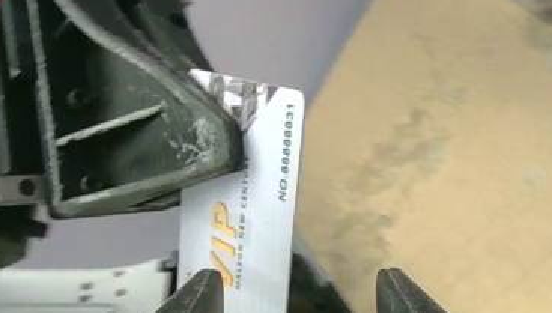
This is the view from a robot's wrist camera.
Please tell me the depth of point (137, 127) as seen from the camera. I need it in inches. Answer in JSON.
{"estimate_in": 8.2}
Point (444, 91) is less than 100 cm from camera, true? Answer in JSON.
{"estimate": true}
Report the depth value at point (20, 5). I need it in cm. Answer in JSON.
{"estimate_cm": 23.1}
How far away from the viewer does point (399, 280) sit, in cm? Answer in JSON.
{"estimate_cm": 12.9}
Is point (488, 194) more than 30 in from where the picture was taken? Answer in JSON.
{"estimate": false}
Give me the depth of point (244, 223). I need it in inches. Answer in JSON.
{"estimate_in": 7.1}
